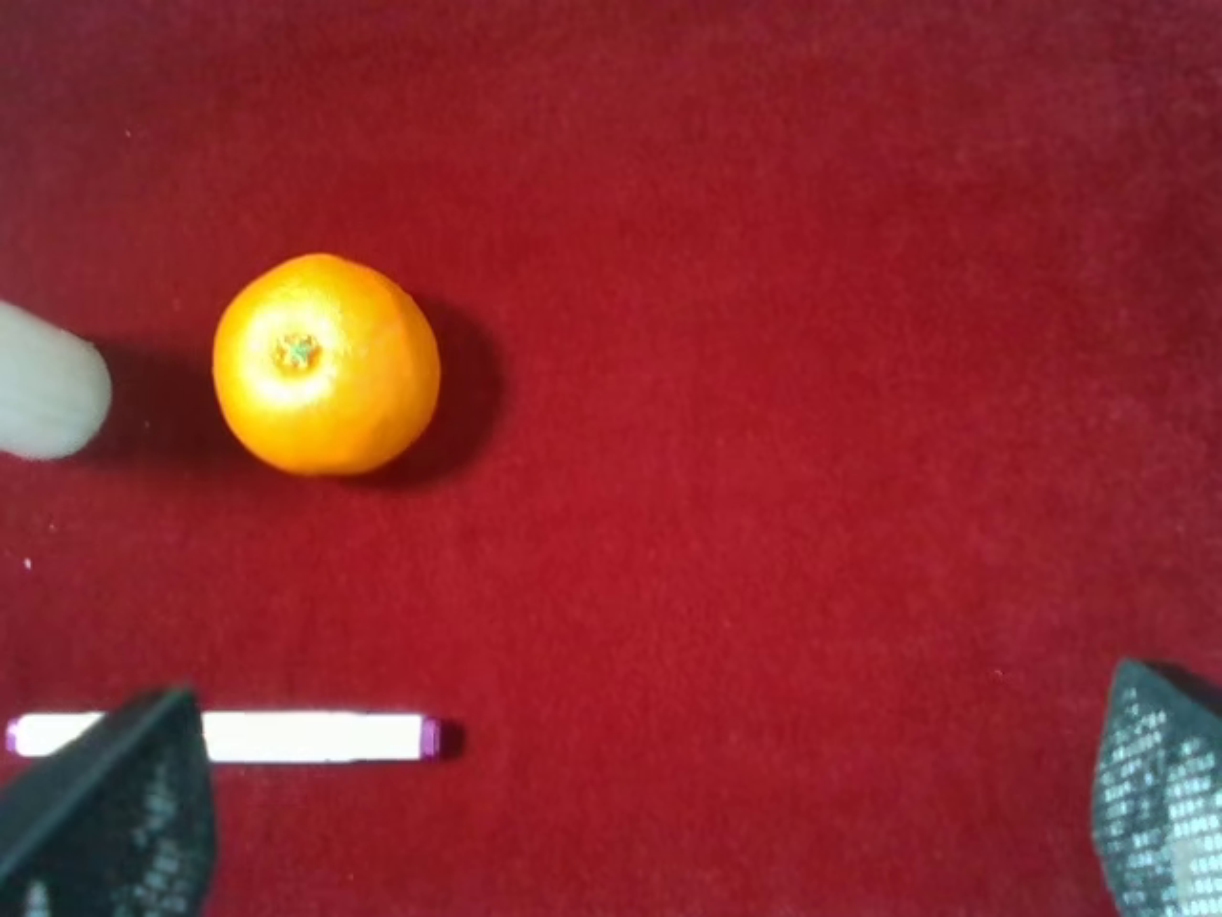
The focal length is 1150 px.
To fit around the orange, the fingers should spread 7.5 cm.
The orange has a depth from the camera of 37.8 cm.
